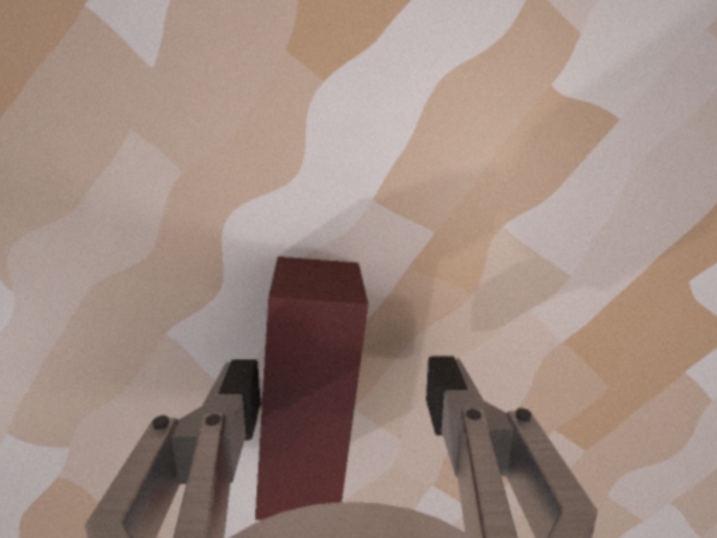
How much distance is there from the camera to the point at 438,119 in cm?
17.1

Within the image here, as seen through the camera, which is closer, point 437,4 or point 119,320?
point 437,4

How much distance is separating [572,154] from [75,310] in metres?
0.201

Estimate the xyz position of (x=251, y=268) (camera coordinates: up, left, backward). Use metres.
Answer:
(0.001, 0.042, -0.186)

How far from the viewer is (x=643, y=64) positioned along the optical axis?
169 mm

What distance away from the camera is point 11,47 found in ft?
0.496

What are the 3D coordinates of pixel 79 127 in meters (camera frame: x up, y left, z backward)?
(0.049, 0.096, -0.162)

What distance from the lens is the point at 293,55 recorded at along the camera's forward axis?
0.521 ft

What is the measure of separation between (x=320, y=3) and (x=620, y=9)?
104 millimetres

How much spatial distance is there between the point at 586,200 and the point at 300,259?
0.115 metres

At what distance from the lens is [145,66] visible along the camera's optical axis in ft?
0.513

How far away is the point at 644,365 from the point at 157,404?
0.708 feet

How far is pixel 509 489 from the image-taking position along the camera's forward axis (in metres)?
0.240

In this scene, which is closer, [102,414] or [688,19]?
[688,19]

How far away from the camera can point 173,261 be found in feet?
0.599

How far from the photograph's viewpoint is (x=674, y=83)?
17.3 centimetres
